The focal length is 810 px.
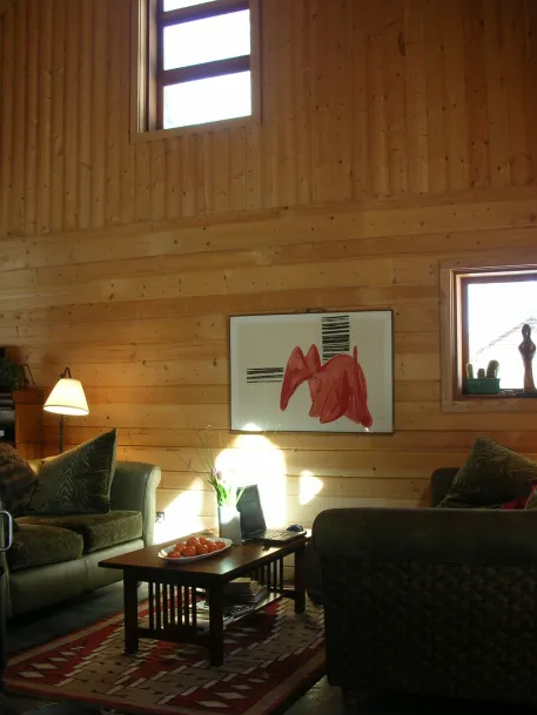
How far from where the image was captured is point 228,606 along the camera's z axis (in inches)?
157

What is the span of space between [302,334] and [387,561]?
266 centimetres

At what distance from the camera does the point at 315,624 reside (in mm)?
4232

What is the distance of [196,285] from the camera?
5.76 meters

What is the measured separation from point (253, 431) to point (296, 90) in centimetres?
235

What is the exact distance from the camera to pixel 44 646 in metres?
3.89

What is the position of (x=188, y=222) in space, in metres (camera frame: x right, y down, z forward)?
(-0.57, -0.97, 5.82)

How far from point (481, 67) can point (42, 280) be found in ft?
11.6

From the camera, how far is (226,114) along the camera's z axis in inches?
230

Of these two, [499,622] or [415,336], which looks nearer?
[499,622]

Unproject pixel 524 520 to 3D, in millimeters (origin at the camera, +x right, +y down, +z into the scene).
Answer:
(878, 560, 2755)

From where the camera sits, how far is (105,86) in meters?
6.18

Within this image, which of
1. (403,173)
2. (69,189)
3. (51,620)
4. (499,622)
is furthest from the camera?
(69,189)

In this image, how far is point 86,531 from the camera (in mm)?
4685

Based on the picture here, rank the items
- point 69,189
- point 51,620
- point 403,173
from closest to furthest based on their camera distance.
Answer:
point 51,620, point 403,173, point 69,189

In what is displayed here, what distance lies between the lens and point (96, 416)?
6.07 metres

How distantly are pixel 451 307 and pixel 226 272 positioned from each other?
62.8 inches

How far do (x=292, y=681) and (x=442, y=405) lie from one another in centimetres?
222

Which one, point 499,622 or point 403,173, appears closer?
point 499,622

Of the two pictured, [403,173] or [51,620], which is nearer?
[51,620]

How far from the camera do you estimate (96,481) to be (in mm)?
5118

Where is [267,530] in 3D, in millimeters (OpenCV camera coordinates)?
(-7, 1023, 4762)

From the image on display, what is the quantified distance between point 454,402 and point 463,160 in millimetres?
1518
